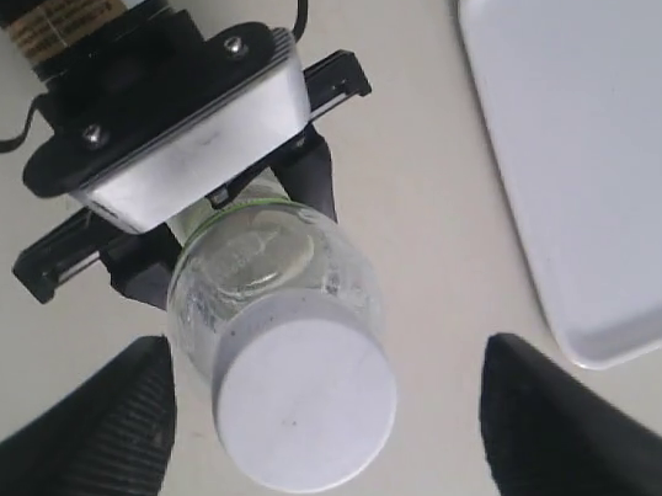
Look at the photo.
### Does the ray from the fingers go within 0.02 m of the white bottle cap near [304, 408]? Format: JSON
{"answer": true}

